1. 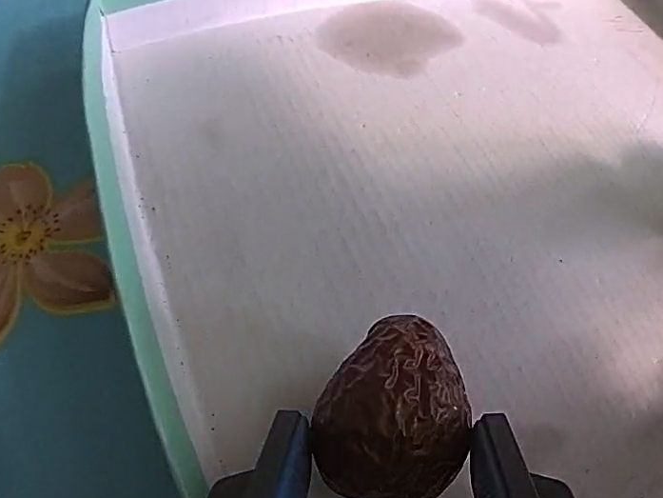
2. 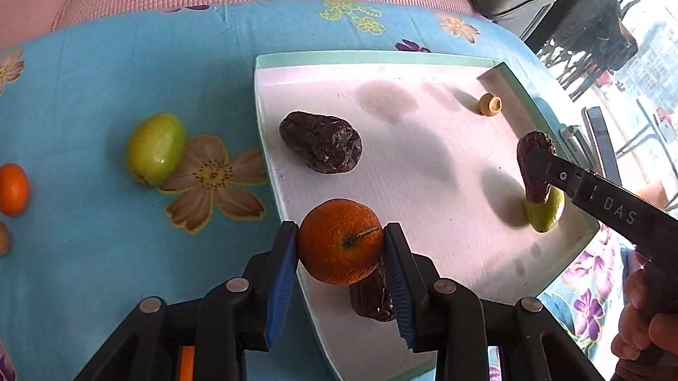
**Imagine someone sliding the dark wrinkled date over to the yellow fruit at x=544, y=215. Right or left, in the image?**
Right.

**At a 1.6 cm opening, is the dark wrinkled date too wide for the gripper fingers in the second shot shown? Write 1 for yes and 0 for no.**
1

